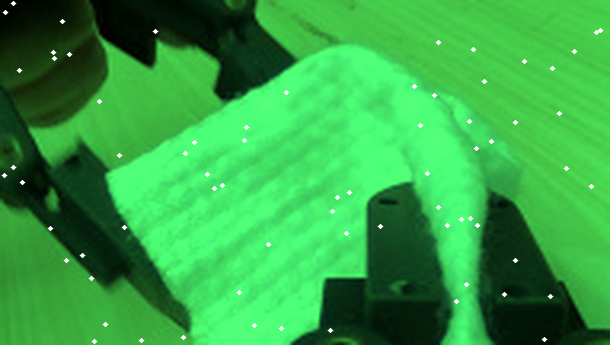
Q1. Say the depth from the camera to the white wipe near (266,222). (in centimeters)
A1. The depth of the white wipe near (266,222) is 11.2 cm.

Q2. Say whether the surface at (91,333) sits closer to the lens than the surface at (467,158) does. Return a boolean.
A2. False

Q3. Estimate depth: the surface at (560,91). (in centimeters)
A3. Looking through the camera, the surface at (560,91) is about 25.5 cm away.

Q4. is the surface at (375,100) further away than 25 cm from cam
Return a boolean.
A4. False

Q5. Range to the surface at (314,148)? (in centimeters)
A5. The camera is separated from the surface at (314,148) by 12.0 cm.

